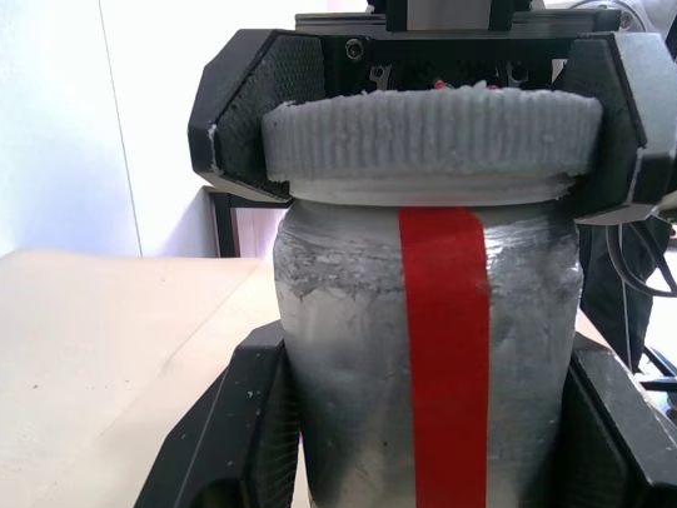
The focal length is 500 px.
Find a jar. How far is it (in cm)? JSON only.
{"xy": [426, 412], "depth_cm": 6.4}
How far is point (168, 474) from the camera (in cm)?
6.0
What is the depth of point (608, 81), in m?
0.07
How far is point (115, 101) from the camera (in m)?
0.92
